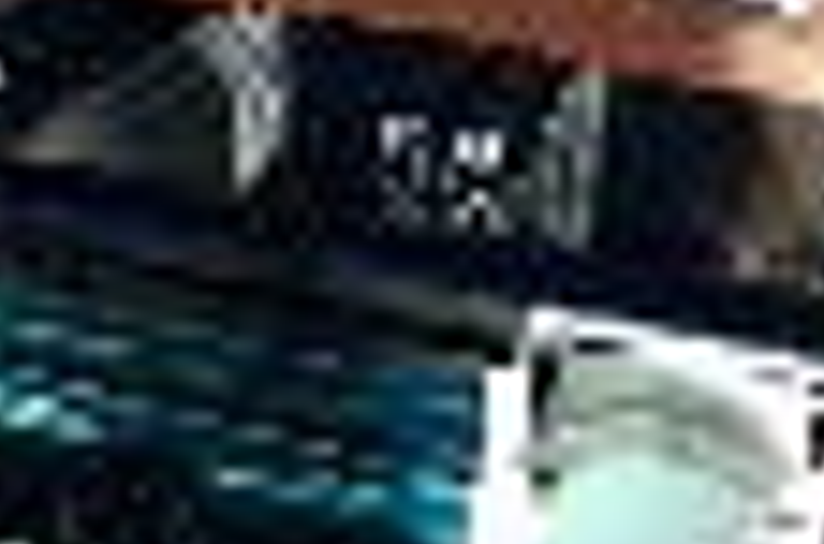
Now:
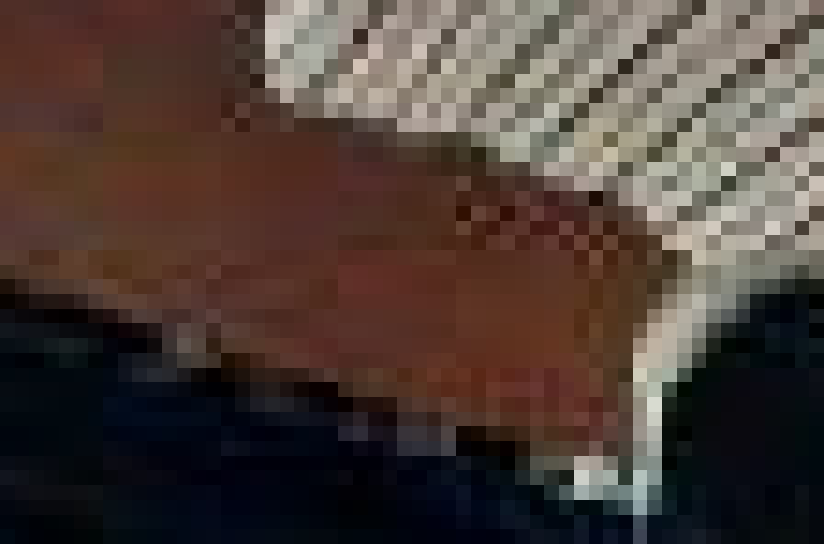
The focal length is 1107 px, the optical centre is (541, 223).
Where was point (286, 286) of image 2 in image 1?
out of view
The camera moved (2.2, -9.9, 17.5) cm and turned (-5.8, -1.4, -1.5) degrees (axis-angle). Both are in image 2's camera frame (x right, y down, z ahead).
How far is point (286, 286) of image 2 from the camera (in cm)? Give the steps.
In image 1: out of view, so can't triangulate
Estimated depth ≈ 11.9 cm
